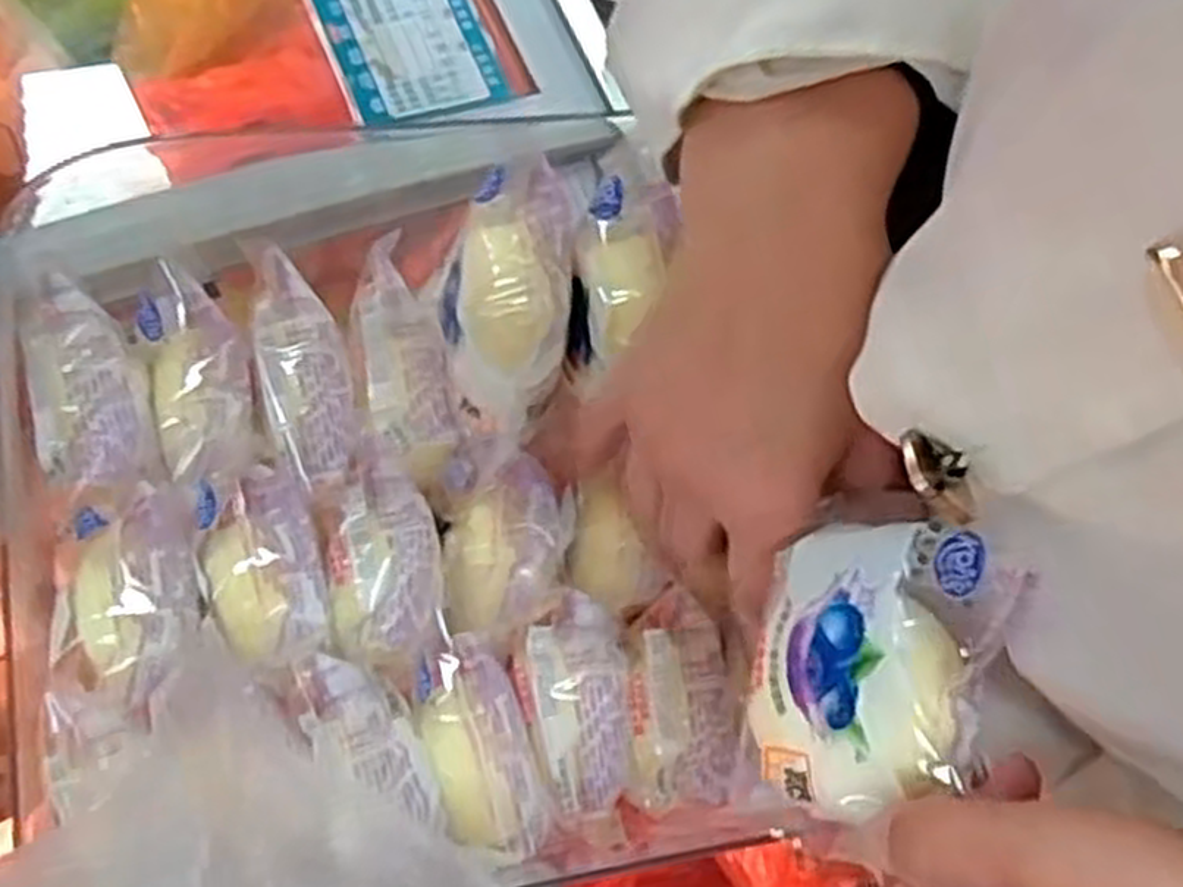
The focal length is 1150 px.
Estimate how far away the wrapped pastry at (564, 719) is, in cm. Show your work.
Edge pixels: (552, 603), (620, 846)
Real span ≈ 8.7 cm
Apparent span = √((620 - 552)² + (846 - 603)²) = 252 px
Distance from the camera = focal length · real span / apparent span = 1150 · 8.7 / 252 = 39.7 cm
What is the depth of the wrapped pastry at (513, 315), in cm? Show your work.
Edge pixels: (523, 157), (495, 435)
Real span ≈ 9.3 cm
Apparent span = √((523 - 495)² + (435 - 157)²) = 279 px
Distance from the camera = focal length · real span / apparent span = 1150 · 9.3 / 279 = 38.3 cm
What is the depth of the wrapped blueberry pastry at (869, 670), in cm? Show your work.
Edge pixels: (859, 523), (859, 822)
Real span ≈ 7.9 cm
Apparent span = 822 - 523 = 299 px
Distance from the camera = focal length · real span / apparent span = 1150 · 7.9 / 299 = 30.4 cm
